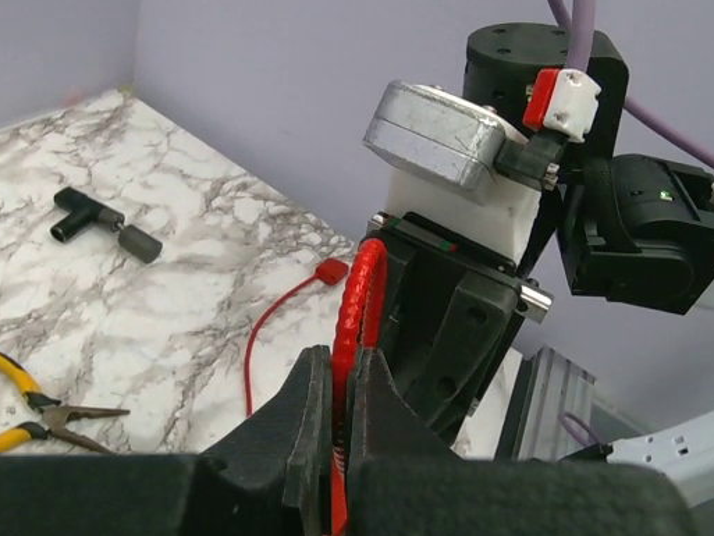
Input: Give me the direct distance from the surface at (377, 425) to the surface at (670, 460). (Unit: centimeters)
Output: 45.1cm.
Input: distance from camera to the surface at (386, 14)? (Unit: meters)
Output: 0.660m.
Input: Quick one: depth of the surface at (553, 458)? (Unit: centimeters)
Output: 66.0cm.
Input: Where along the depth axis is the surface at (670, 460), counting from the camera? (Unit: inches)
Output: 17.1in.
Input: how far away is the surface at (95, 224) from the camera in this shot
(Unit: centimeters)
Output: 62.6cm.
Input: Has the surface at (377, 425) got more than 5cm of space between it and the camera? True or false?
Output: True.
